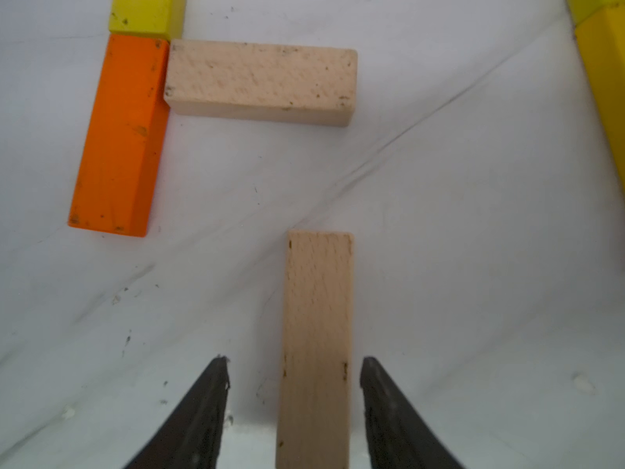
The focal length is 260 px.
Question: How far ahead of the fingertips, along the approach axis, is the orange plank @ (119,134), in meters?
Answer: About 0.057 m.

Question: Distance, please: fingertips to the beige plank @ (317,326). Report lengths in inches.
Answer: approx 0.7 in

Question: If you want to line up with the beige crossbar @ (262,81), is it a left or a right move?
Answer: Pretty sure it's left.

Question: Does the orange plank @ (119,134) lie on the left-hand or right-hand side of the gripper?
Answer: Left!

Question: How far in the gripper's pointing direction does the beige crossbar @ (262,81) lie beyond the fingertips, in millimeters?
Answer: That'd be 71 mm.

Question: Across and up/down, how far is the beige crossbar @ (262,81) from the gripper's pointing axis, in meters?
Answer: Shift 0.015 m left and 0.089 m up.

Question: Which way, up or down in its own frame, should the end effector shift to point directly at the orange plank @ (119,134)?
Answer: It's up in the gripper's frame.

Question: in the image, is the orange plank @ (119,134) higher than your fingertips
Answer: Yes.

